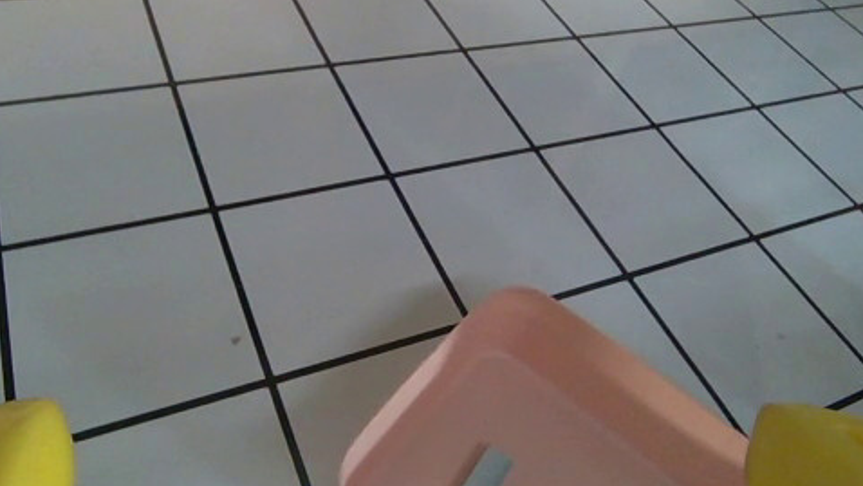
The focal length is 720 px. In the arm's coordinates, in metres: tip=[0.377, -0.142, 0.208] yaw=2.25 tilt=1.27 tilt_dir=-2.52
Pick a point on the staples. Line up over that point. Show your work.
Staples: pixel (488, 476)
Where the gripper would land: below the image
Offset right in the image ≈ 0.074 m
Offset up in the image ≈ 0.083 m
Image right, in the arm's axes = (cos(yaw), sin(yaw)) = (cos(2.25), sin(2.25)) = (-0.628, 0.778)
Image up, in the arm's axes = (-sin(yaw), cos(yaw)) = (-0.778, -0.628)
Move = offset right * image right + offset up * image up = 0.074 * (-0.628, 0.778) + 0.083 * (-0.778, -0.628) = (-0.111, 0.005) m
New position = tip + move = (0.377, -0.142) + (-0.111, 0.005) = (0.266, -0.137) m
Distance to move = sqrt((-0.111)^2 + 0.005^2) = 0.111 m
Already lined up (within 0.02 m)? 0.111 >= 0.02, so no
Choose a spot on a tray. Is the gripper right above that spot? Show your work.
Tray: pixel (584, 373)
Where the gripper would land: below the image
Offset right in the image ≈ 0.115 m
Offset up in the image ≈ 0.125 m
Image right, in the arm's axes = (cos(yaw), sin(yaw)) = (cos(2.25), sin(2.25)) = (-0.628, 0.778)
Image up, in the arm's axes = (-sin(yaw), cos(yaw)) = (-0.778, -0.628)
Move = offset right * image right + offset up * image up = 0.115 * (-0.628, 0.778) + 0.125 * (-0.778, -0.628) = (-0.169, 0.011) m
New position = tip + move = (0.377, -0.142) + (-0.169, 0.011) = (0.208, -0.131) m
Distance to move = sqrt((-0.169)^2 + 0.011^2) = 0.169 m
Lined up (within 0.02 m)? 0.169 >= 0.02, so no
